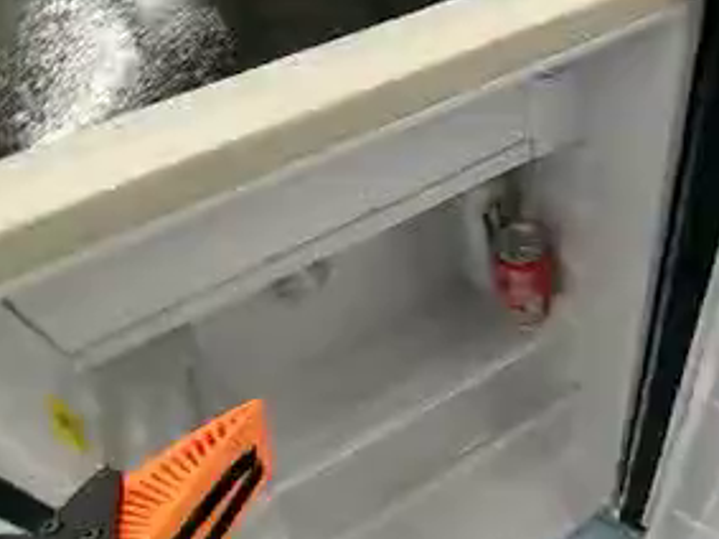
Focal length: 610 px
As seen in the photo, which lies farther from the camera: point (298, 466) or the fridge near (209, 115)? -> point (298, 466)
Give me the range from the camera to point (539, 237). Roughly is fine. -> 578 millimetres
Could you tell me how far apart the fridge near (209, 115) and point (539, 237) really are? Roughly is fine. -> 384 millimetres
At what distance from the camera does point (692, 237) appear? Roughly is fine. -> 405 millimetres
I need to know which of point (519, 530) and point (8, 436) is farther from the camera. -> point (519, 530)
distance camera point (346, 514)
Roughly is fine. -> 745 millimetres
